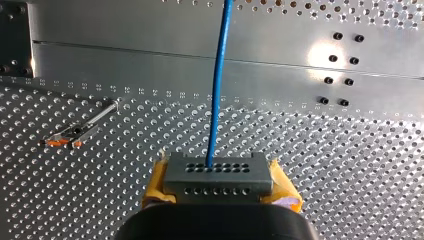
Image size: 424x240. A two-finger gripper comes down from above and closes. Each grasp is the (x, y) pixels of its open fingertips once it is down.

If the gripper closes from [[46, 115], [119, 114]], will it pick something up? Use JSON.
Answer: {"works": false, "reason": "misses"}

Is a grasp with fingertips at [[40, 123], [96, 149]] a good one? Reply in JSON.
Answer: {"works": true}

